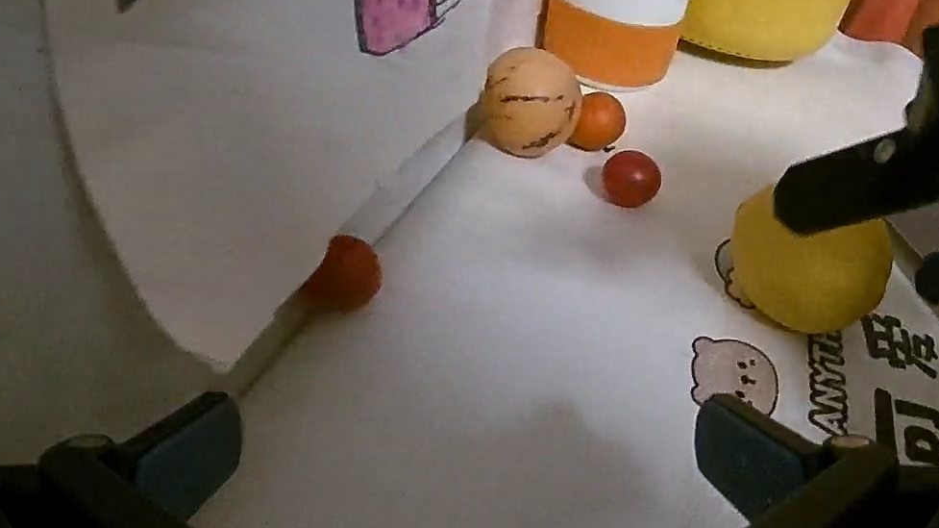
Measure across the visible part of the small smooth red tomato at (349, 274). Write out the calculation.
Real span ≈ 2.5 cm
Edges: (327, 310), (368, 244)
Span in pixels = √((368 - 327)² + (310 - 244)²) = 78 px
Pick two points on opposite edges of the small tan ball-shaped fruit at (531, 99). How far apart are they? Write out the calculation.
Real span ≈ 4.9 cm
Edges: (519, 155), (543, 50)
Span in pixels = √((543 - 519)² + (155 - 50)²) = 108 px
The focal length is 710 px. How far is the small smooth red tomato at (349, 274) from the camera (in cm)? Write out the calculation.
Depth = focal length · real span / span in pixels = 710 · 2.5 / 78 = 22.8 cm
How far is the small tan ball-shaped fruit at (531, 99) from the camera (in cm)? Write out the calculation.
Depth = focal length · real span / span in pixels = 710 · 4.9 / 108 = 32.2 cm
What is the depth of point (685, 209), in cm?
31.1
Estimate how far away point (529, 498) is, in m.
0.183
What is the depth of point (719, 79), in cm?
44.4
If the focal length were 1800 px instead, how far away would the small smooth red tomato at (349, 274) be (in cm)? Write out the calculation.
Depth = focal length · real span / span in pixels = 1800 · 2.5 / 78 = 57.7 cm
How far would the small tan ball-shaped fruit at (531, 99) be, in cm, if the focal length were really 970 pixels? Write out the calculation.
Depth = focal length · real span / span in pixels = 970 · 4.9 / 108 = 44.0 cm
